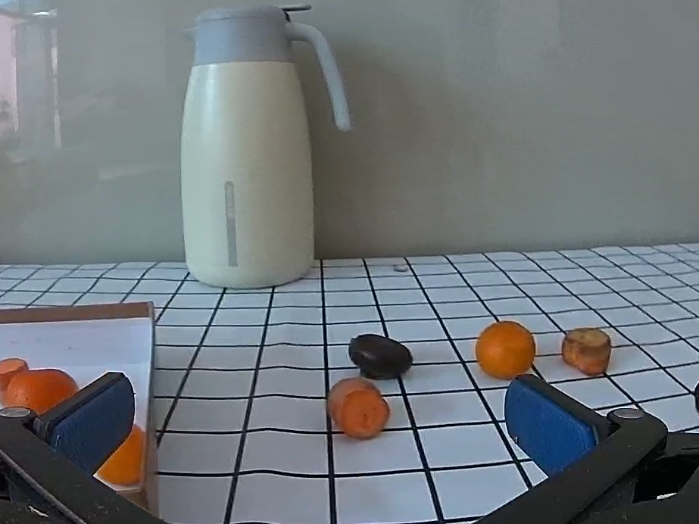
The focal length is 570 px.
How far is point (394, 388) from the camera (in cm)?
34.8
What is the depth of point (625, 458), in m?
0.078
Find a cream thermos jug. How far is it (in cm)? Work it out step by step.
Location: (248, 165)
Opposite edges: (265, 6), (265, 285)
Size in pixels = 285 - 6 = 279 px
Physical size ~ 26.6 cm
Distance = focal length * physical size / size in pixels = 570 * 26.6 / 279 = 54.3 cm
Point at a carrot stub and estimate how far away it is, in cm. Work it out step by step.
Location: (357, 407)
Opposite edges: (339, 380), (375, 435)
Size in pixels = sqrt((375 - 339)**2 + (435 - 380)**2) = 66 px
Physical size ~ 3.5 cm
Distance = focal length * physical size / size in pixels = 570 * 3.5 / 66 = 30.2 cm
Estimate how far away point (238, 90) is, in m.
0.504
